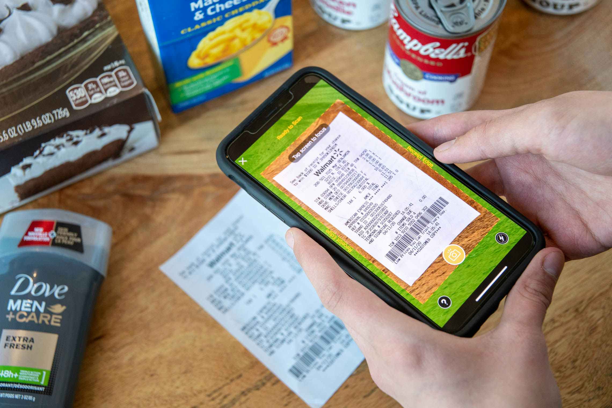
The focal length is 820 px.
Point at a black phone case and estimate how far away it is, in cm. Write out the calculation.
Location: (339, 252)
Edges: (239, 125), (510, 287)
Apparent span = √((510 − 239)² + (287 − 125)²) = 316 px
Actual span ≈ 15.5 cm
Depth = focal length × actual span / apparent span = 820 × 15.5 / 316 = 40.2 cm
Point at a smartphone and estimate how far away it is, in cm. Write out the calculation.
Location: (381, 202)
Edges: (253, 114), (508, 290)
Apparent span = √((508 − 253)² + (290 − 114)²) = 310 px
Actual span ≈ 15.3 cm
Depth = focal length × actual span / apparent span = 820 × 15.3 / 310 = 40.5 cm
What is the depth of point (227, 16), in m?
0.442
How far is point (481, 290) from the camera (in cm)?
39.2
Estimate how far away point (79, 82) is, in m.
0.419
